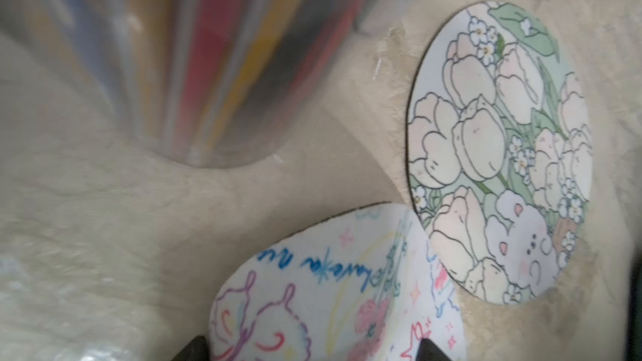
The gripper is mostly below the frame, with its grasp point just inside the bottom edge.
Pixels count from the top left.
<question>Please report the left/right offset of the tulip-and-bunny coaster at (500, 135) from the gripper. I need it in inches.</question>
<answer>right by 4.3 inches</answer>
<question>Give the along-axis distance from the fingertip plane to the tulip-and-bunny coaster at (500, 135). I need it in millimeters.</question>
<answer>approximately 89 millimeters</answer>
